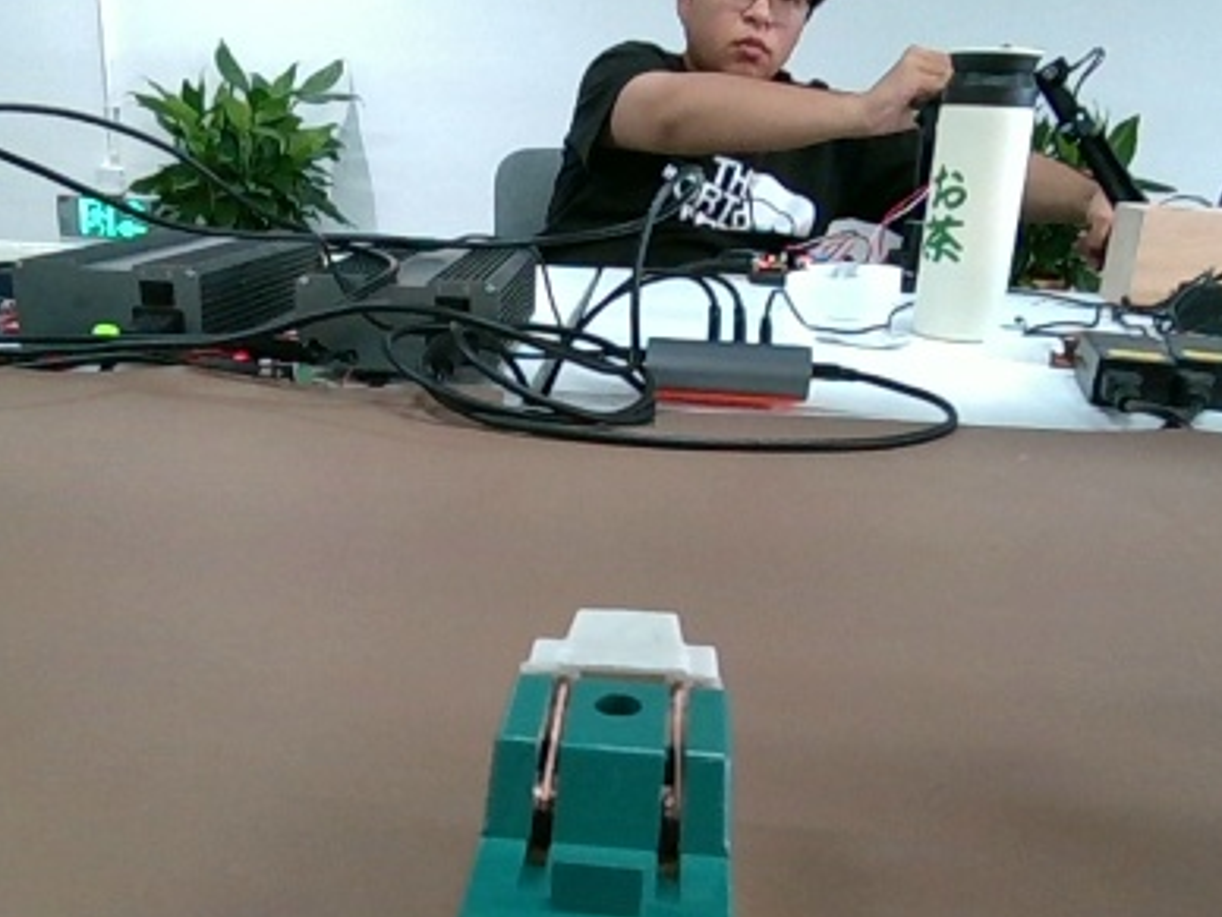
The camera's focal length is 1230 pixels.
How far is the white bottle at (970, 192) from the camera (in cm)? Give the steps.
Physical span ≈ 6.8 cm
Edge pixels: (931, 187), (1021, 200)
Apparent span = √((1021 − 931)² + (200 − 187)²) = 91 px
Depth = focal length × physical span / apparent span = 1230 × 6.8 / 91 = 91.9 cm
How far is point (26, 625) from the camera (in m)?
0.366
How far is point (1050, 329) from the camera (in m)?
1.020
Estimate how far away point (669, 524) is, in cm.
47.6
